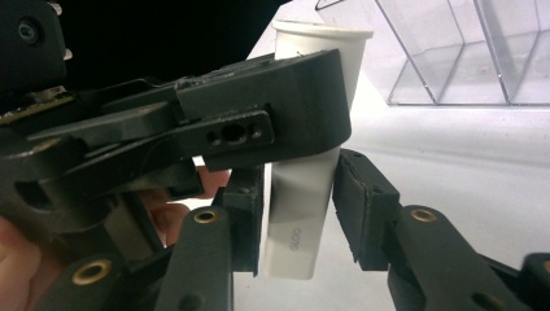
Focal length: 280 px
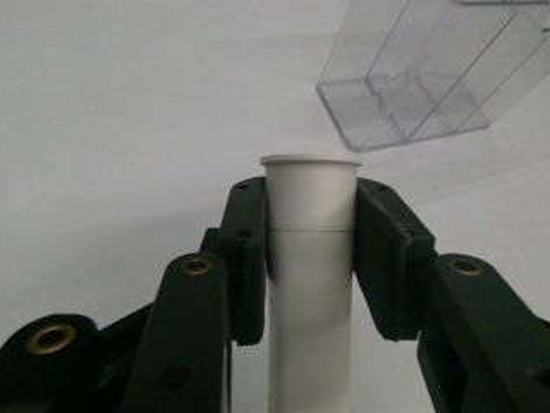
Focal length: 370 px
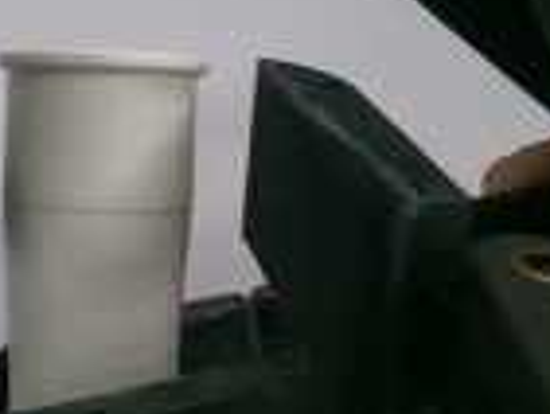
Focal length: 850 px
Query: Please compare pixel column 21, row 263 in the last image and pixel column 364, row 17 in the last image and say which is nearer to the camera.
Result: pixel column 21, row 263 in the last image
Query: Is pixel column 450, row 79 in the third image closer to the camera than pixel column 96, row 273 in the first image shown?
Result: no
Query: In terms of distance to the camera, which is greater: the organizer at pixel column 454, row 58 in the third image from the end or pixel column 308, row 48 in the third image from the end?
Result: the organizer at pixel column 454, row 58 in the third image from the end
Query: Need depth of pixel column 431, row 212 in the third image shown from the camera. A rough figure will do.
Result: ~73 millimetres
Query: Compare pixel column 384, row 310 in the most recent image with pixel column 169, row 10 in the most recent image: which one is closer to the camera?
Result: pixel column 384, row 310 in the most recent image
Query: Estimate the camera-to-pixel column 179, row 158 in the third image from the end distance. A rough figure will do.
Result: ~73 millimetres
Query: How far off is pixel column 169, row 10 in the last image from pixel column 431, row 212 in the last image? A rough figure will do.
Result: ~302 millimetres
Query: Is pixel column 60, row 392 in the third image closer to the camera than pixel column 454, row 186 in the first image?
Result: yes
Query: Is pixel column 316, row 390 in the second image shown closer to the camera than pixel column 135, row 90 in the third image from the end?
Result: yes
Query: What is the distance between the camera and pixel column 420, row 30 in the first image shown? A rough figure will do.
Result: ~146 millimetres
